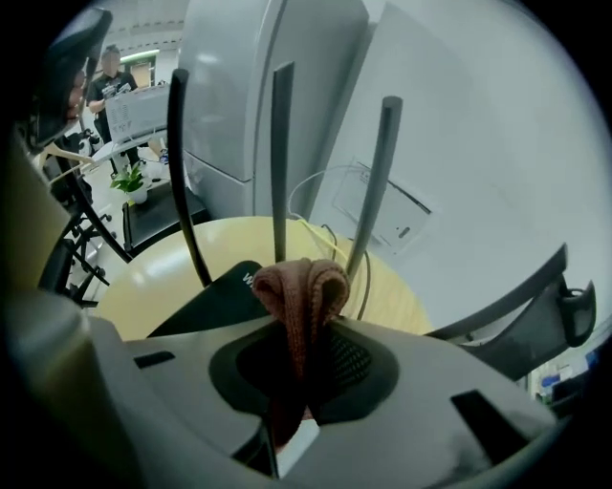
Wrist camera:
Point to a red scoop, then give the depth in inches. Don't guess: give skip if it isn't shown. skip
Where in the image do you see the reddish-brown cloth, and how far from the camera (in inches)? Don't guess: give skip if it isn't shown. (301, 287), 3.3 inches
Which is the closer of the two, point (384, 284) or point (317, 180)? Point (384, 284) is in front.
